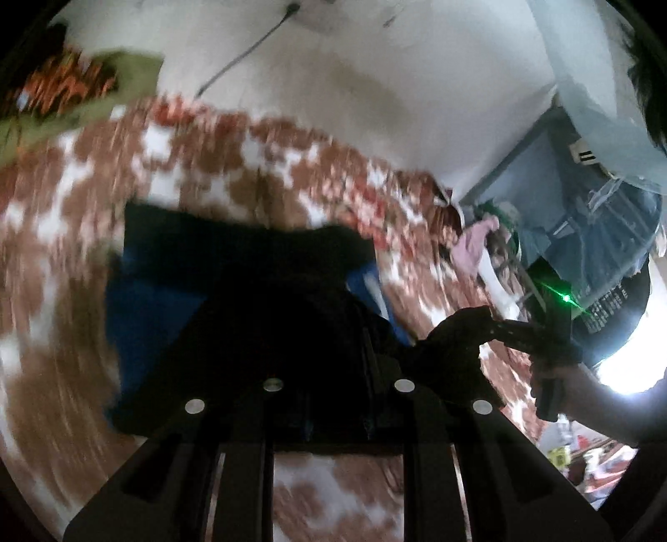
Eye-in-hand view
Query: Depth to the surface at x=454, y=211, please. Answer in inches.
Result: 45.4 in
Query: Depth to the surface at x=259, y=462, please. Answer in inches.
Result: 1.9 in
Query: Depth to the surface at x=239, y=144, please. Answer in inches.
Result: 23.5 in
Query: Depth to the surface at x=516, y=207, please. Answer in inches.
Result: 57.4 in
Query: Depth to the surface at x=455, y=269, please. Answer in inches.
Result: 39.7 in
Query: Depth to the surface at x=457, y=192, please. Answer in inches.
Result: 50.1 in
